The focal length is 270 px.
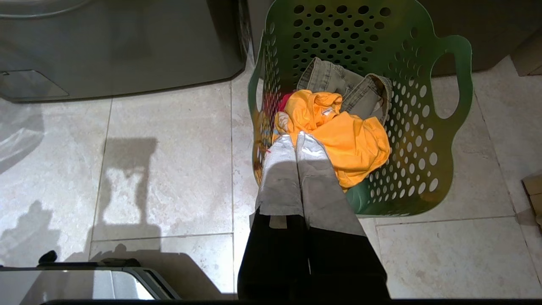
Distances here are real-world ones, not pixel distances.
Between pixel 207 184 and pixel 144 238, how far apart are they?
0.187 m

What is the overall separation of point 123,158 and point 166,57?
279 mm

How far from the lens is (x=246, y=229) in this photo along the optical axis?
0.635 m

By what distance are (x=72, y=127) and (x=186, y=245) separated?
451 millimetres

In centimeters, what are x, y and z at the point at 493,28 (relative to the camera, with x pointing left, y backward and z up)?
(-47.5, -57.5, 26.4)

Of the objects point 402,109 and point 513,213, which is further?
point 513,213

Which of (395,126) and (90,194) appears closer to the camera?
(395,126)

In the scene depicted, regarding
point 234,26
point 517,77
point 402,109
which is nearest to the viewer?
point 402,109

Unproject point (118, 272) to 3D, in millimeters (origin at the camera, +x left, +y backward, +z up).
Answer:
(216, -385, -169)

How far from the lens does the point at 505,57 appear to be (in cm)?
75.8

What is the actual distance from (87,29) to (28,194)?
0.445m

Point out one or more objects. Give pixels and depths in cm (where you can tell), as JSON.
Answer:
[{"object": "bright yellow garment", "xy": [343, 135], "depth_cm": 50.2}, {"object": "dark green laundry basket", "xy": [380, 55], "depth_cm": 56.5}, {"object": "cardboard box", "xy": [534, 186]}]

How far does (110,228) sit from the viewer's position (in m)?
0.641

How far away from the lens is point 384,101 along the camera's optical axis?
0.571 metres

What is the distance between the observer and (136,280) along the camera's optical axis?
1.241ft

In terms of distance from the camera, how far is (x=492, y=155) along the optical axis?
67.4 cm

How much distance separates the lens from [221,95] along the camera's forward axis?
2.458 feet

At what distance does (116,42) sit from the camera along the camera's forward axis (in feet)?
1.860
